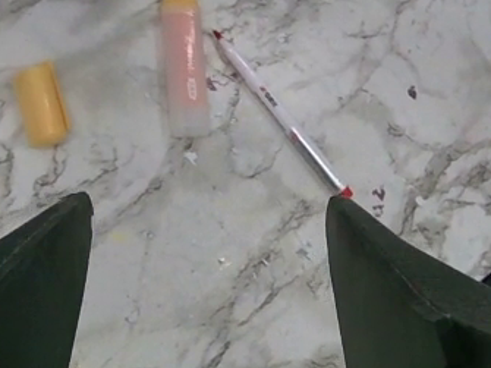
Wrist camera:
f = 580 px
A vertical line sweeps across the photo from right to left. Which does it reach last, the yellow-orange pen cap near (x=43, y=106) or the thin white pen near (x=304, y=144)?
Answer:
the yellow-orange pen cap
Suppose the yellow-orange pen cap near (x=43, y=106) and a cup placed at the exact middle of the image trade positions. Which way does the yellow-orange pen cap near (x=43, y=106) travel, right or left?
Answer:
right
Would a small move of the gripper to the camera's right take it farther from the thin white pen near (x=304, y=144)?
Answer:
no
